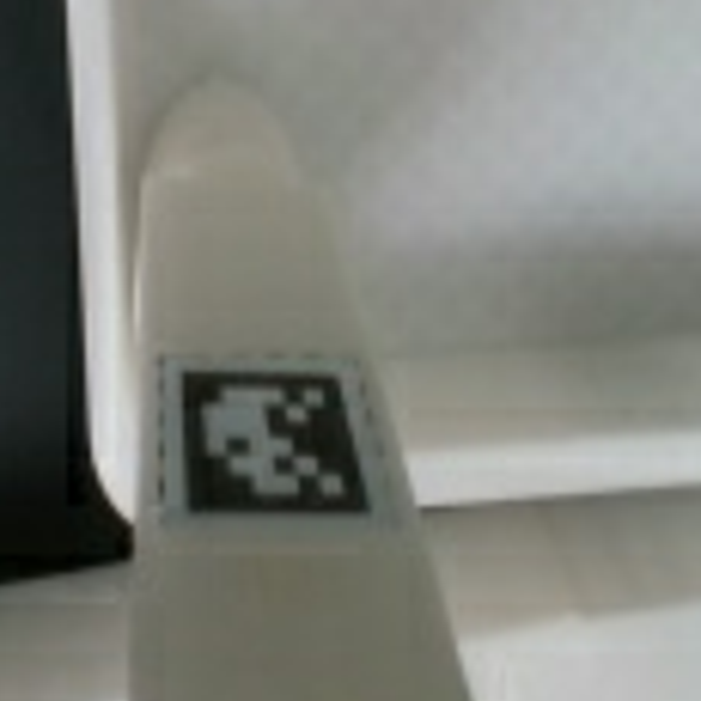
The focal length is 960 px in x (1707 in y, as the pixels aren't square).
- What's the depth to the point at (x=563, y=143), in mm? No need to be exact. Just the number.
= 204
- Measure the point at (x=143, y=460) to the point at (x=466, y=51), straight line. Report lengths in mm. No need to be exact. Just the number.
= 107
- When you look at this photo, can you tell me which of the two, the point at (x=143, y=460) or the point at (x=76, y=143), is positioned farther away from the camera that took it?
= point at (x=76, y=143)
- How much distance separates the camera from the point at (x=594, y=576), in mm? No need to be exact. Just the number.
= 207
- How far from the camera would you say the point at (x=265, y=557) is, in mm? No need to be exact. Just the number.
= 99
